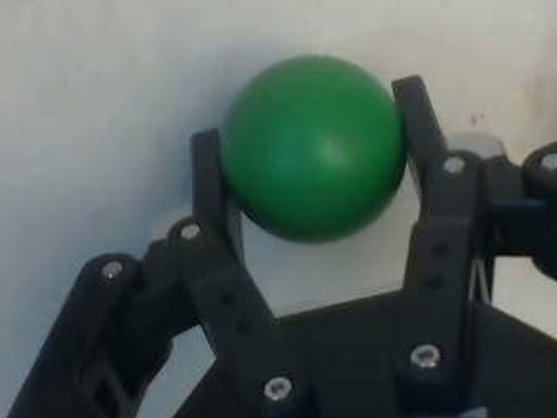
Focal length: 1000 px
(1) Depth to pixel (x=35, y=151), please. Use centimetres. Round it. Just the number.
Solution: 28
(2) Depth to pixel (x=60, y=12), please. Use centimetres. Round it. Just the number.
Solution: 27
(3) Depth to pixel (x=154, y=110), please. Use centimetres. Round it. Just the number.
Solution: 28
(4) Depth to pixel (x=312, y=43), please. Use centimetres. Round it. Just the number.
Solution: 28
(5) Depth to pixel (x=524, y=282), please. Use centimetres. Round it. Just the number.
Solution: 32
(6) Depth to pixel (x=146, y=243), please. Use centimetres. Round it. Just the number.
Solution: 30
